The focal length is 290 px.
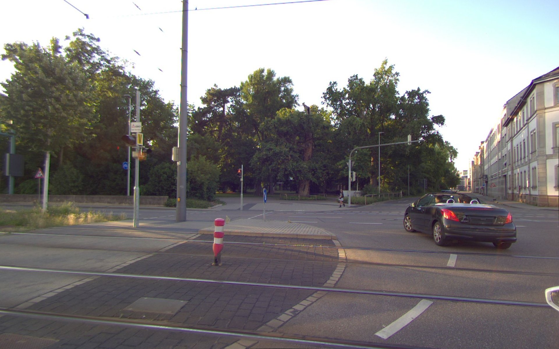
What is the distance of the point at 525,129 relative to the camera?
32.9 meters

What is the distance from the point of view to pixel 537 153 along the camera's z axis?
28.7 meters

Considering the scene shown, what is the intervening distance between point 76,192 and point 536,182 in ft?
145

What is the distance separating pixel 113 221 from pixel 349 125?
98.6ft

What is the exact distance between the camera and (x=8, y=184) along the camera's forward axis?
3051 centimetres

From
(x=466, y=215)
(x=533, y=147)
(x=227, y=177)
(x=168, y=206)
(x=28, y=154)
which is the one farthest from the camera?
(x=227, y=177)

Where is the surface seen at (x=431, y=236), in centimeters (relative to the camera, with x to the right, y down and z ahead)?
(447, 172, 853)

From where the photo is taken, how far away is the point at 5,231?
27.5 feet

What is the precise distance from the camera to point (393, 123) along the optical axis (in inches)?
1728

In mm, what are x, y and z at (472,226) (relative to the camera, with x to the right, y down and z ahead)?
(4459, 1121, 6716)

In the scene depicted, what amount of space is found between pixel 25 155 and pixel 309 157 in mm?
31460

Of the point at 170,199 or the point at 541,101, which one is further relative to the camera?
the point at 541,101

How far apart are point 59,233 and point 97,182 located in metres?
21.5

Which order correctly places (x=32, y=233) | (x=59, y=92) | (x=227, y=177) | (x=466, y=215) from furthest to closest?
1. (x=227, y=177)
2. (x=59, y=92)
3. (x=32, y=233)
4. (x=466, y=215)

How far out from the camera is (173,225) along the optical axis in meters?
10.00

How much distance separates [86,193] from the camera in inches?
957

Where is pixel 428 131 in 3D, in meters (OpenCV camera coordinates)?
(21.81, -6.51, 42.65)

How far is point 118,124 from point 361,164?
983 inches

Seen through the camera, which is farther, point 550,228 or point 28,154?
point 28,154

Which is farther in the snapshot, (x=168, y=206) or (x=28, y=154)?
(x=28, y=154)

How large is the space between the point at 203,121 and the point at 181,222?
156ft

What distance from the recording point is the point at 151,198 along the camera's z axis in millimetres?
23602

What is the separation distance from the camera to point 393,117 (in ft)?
141
